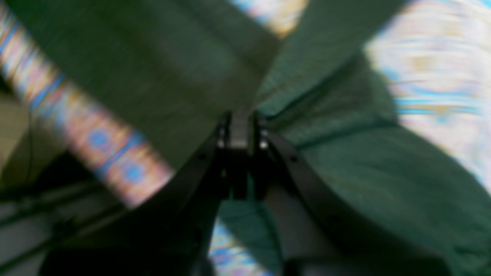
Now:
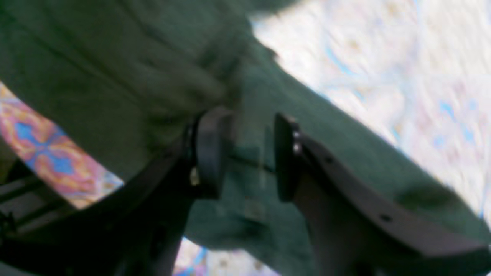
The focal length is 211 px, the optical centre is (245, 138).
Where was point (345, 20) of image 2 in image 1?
[426, 40]
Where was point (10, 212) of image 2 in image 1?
[73, 215]
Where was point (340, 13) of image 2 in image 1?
[420, 34]
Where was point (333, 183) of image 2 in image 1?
on the gripper
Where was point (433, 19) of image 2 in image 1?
out of view
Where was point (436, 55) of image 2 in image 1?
out of view
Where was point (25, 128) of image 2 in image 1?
[103, 134]
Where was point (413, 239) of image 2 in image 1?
on the gripper
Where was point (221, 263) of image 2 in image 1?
out of view
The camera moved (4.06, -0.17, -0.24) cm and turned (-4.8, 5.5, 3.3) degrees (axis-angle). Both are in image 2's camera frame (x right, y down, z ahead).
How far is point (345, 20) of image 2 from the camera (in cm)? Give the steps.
Match in image 1: (426, 40)
Lens distortion: small
Corrected for the turn = (426, 40) rotated by (4.8, -5.5, -3.3) degrees = (394, 16)
Shift in x = 394 − 345 = 49 px
Pixels from centre = 394 − 245 = 149 px
Depth = (focal length × move right − pixels from centre × move ahead) ÷ shift = (211 × 4.06 − 149 × (-0.24)) ÷ 49 = (856.66 − (-35.76)) ÷ 49 = 892.42 ÷ 49 = 18.2 cm
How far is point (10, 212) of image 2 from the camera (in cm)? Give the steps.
Match in image 1: (73, 215)
Lens distortion: too large to triangulate
Estimated depth ≈ 18.4 cm
